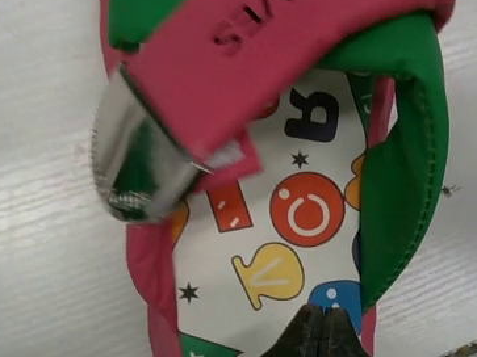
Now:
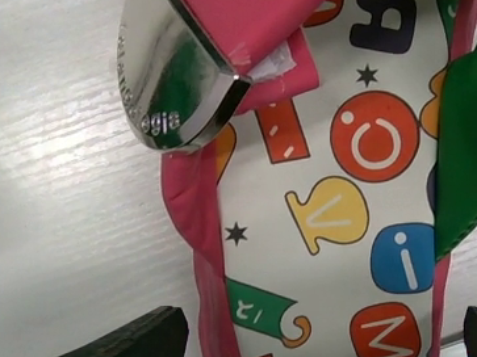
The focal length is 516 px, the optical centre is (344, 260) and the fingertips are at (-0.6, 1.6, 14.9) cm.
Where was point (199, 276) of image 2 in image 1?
[153, 332]
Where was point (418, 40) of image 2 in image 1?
[341, 131]
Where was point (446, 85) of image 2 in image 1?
[364, 167]
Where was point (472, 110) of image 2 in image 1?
[385, 187]
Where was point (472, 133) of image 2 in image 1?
[386, 205]
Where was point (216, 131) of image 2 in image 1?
[177, 207]
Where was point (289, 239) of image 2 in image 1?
[235, 297]
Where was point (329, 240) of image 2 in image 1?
[270, 297]
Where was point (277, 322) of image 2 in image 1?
out of view
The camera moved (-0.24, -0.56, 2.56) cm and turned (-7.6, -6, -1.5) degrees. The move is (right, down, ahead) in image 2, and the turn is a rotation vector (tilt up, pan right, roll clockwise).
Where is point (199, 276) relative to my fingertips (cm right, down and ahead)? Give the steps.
Same point in image 1: (153, 332)
Lens distortion: small
With the camera's turn undone = (153, 332) rotated by (7.6, 6, 1.5) degrees = (213, 258)
Parallax in y = 258 - 276 = -18 px
Pixels from centre = 258 - 260 = -2 px
Depth = (focal length * move down - pixels from centre * move ahead) / parallax = (516 * (-0.56) - (-2) * 2.56) / (-18) = (-288.96 - (-5.12)) / (-18) = -283.84 / (-18) = 15.8 cm
Right of the camera = (x - centre x) * depth / focal length = (199 - 344) * 15.8 / 516 = -4.4 cm
Down from the camera = (y - centre y) * depth / focal length = (276 - 260) * 15.8 / 516 = 0.5 cm
Offset = (right, down, depth) - fingertips = (-4.4, 0.5, 15.8) - (-0.6, 1.6, 14.9) = (-3.8, -1.1, 0.9) cm
Between the fingers? maybe
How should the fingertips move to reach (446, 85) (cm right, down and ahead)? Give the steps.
Same point in image 1: (364, 167)
Lens distortion: small
With the camera's turn undone = (364, 167) rotated by (7.6, 6, 1.5) degrees = (424, 94)
Parallax in x = 424 - 446 = -22 px
Pixels from centre = 424 - 344 = 80 px
Depth = (focal length * move right - pixels from centre * move ahead) / parallax = (516 * (-0.24) - 80 * 2.56) / (-22) = (-123.84 - 204.8) / (-22) = -328.64 / (-22) = 14.9 cm
Right of the camera = (x - centre x) * depth / focal length = (446 - 344) * 14.9 / 516 = 2.9 cm
Down from the camera = (y - centre y) * depth / focal length = (85 - 260) * 14.9 / 516 = -5.1 cm
Offset = (right, down, depth) - fingertips = (2.9, -5.1, 14.9) - (-0.6, 1.6, 14.9) = (3.5, -6.7, 0.0) cm
Between the fingers? no
